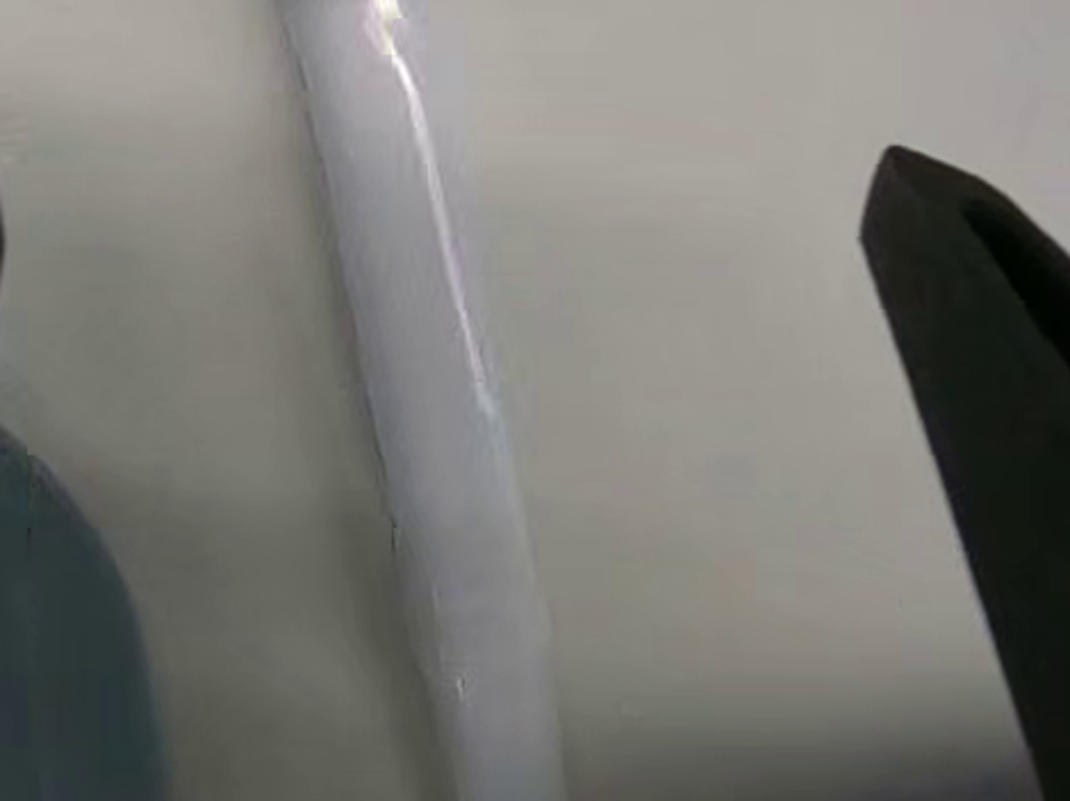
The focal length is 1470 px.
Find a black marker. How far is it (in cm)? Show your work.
Location: (392, 233)
Edge pixels: (338, 280), (466, 258)
Apparent size = √((466 - 338)² + (280 - 258)²) = 130 px
True size ≈ 1.6 cm
Depth = focal length · true size / apparent size = 1470 · 1.6 / 130 = 18.1 cm
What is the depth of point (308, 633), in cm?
18.9
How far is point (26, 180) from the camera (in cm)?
17.8
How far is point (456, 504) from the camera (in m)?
0.182
